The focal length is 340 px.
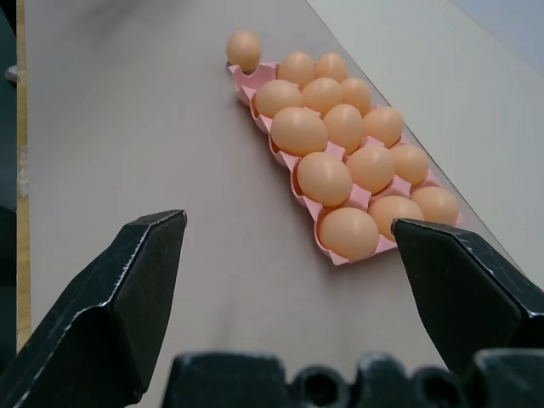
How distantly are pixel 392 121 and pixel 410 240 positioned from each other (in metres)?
0.254

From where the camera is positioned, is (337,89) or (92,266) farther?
(337,89)

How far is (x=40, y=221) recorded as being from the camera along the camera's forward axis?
0.221 metres

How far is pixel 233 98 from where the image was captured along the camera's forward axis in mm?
351

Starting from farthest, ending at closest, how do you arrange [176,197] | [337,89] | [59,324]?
[337,89]
[176,197]
[59,324]

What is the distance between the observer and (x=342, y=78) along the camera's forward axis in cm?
36.0

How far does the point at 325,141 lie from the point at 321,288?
0.119m

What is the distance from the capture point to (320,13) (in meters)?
0.537

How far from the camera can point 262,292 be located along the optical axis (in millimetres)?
227

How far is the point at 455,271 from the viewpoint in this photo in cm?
7.2

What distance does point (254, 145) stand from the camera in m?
0.318

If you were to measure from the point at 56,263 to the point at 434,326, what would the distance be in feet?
0.703

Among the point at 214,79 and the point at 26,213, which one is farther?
the point at 214,79

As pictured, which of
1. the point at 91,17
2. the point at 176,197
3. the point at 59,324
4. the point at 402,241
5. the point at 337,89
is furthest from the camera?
the point at 91,17

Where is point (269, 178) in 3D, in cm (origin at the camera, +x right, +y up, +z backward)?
(0.1, 2.2, -29.7)

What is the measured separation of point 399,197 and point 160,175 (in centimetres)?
19.1

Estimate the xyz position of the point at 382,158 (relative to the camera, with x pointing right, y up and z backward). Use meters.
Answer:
(0.095, 0.037, -0.277)

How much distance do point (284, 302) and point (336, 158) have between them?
11.6 centimetres

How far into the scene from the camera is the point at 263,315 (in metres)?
0.217

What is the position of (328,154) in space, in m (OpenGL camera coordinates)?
(0.048, 0.039, -0.266)

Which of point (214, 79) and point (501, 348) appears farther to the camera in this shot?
point (214, 79)

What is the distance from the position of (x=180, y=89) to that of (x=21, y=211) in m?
0.184

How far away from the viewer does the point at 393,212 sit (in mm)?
255
